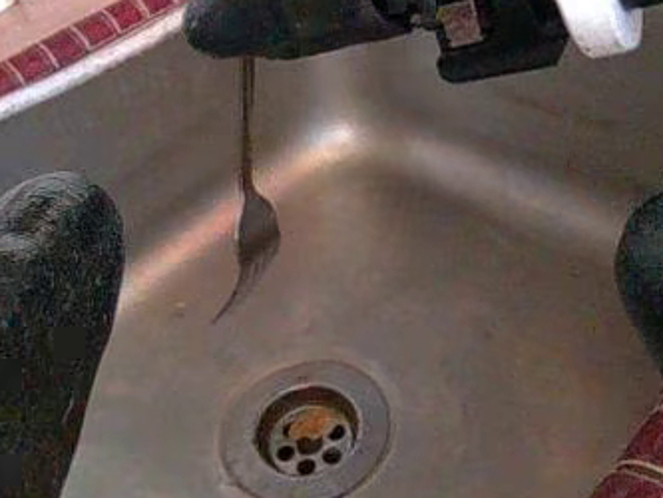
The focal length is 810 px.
What's the 3D distance the surface at (289,409) to the surface at (32,156)?
1: 7in
2: 4in
-> 1
Compute the norm of the vector from the surface at (227,6) to the surface at (106,124).
1: 9in
2: 18in
3: 81in
4: 38in
-> 1
Find the distance between the surface at (227,6) and the camera.
1: 8in
2: 3in
3: 5in
-> 1
The surface at (24,267) and the surface at (476,305): which one is nearer to the camera?
1: the surface at (24,267)
2: the surface at (476,305)
-> 1
